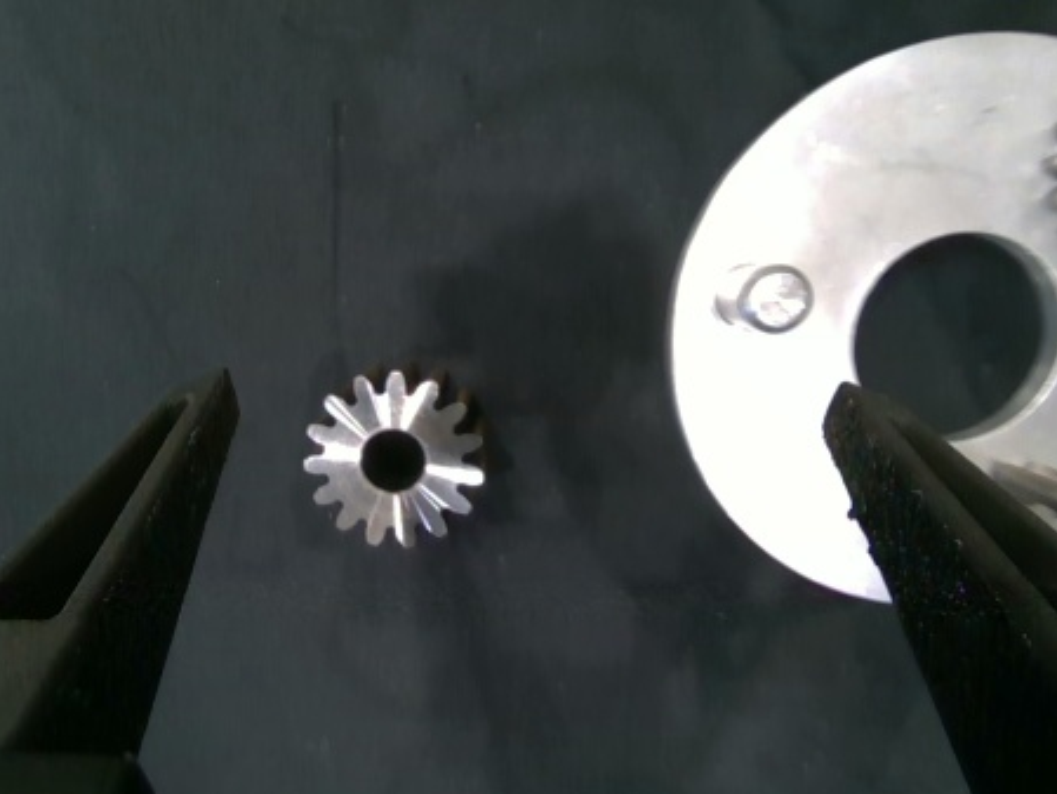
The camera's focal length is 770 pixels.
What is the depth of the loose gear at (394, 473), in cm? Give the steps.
Real span: about 3.8 cm
Edges: (394, 373), (394, 536)
Span in pixels = 536 - 373 = 163 px
Depth = focal length * real span / span in pixels = 770 * 3.8 / 163 = 18.0 cm
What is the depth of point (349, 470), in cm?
17.4
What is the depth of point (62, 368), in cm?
19.6
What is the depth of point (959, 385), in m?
0.188
